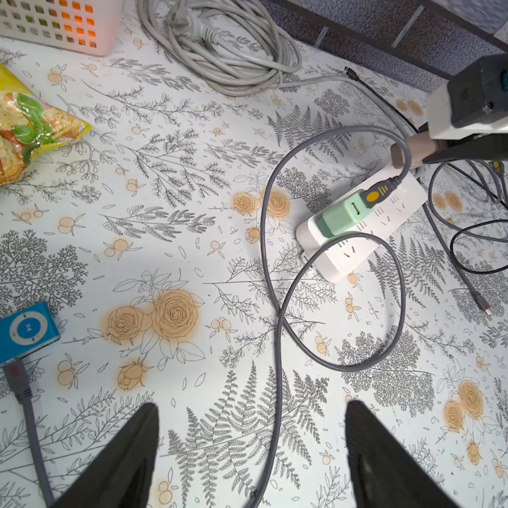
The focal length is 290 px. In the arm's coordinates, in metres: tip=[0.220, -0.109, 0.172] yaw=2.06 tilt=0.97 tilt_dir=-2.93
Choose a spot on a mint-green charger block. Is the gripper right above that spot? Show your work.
Mint-green charger block: at (340, 215)
Where the gripper would land: (174, 406)
Error right in the picture ≈ 0.136 m
Error up in the picture ≈ 0.160 m
Picture right, in the arm's axes = (cos(yaw), sin(yaw)) = (cos(2.06), sin(2.06)) = (-0.470, 0.883)
Picture up, in the arm's axes = (-sin(yaw), cos(yaw)) = (-0.883, -0.470)
Move = error right · picture right + error up · picture up = 0.136 · (-0.470, 0.883) + 0.160 · (-0.883, -0.470) = (-0.205, 0.045) m
Goal = tip + move = (0.220, -0.109) + (-0.205, 0.045) = (0.015, -0.064) m
Length of the move = √((-0.205)² + 0.045²) = 0.210 m
Lined up (within 0.02 m)? 0.210 ≥ 0.02, so no
